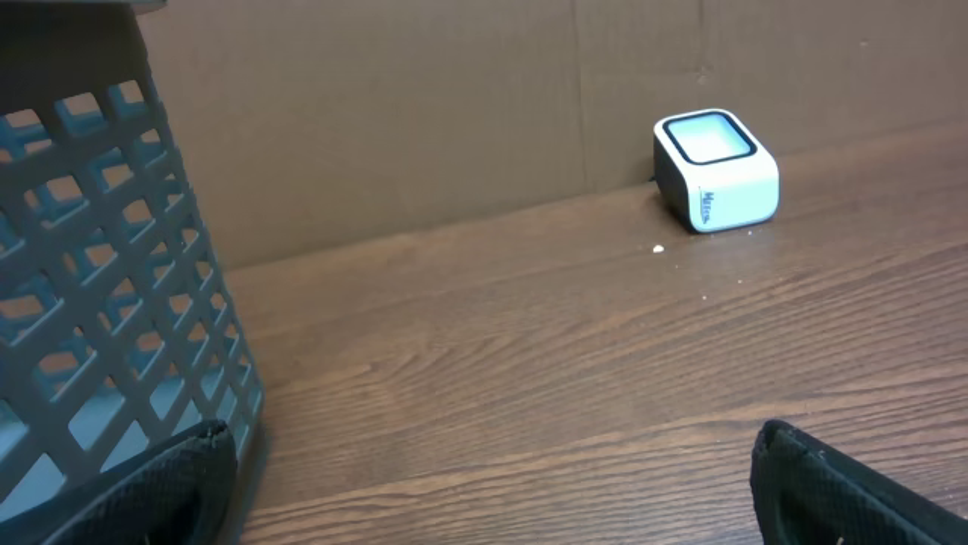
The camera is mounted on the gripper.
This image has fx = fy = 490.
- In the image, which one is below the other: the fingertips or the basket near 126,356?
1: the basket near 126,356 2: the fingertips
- 2: the fingertips
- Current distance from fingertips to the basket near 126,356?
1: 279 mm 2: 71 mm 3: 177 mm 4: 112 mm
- 3: 177 mm
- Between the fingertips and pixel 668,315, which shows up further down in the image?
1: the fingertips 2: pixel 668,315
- 1: the fingertips
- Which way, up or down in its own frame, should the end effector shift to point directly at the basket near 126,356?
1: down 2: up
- 1: down
